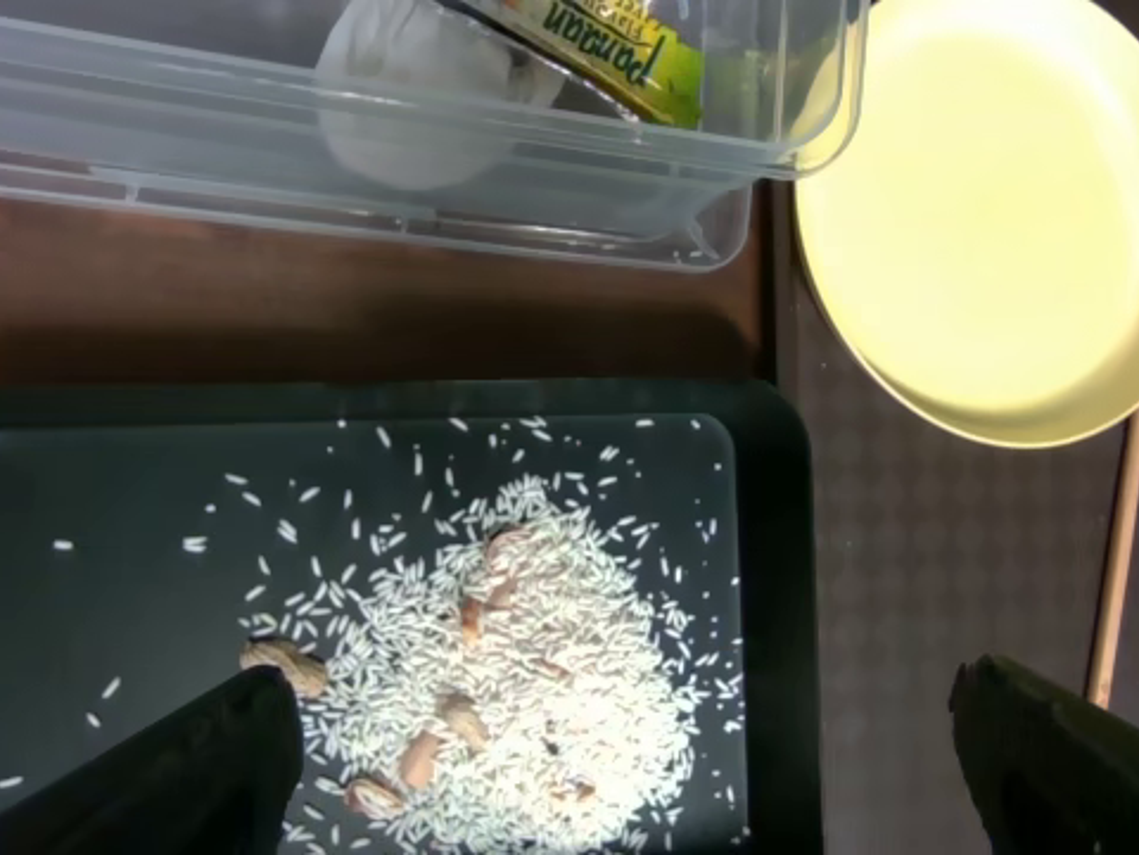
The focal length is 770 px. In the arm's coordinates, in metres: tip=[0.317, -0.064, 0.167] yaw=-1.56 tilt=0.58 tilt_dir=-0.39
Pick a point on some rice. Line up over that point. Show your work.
Rice: at (508, 642)
Going straight down, the gripper lands at: (493, 562)
Error right in the image ~ 0.006 m
Error up in the image ~ -0.027 m
Image right, in the arm's axes = (cos(yaw), sin(yaw)) = (cos(-1.56), sin(-1.56)) = (0.011, -1.000)
Image up, in the arm's axes = (-sin(yaw), cos(yaw)) = (1.000, 0.011)
Move = error right * image right + error up * image up = 0.006 * (0.011, -1.000) + (-0.027) * (1.000, 0.011) = (-0.027, -0.006) m
New position = tip + move = (0.317, -0.064) + (-0.027, -0.006) = (0.290, -0.070) m
Length of the move = sqrt((-0.027)**2 + (-0.006)**2) = 0.028 m
Lined up already (within 0.02 m)? 0.028 >= 0.02, so no
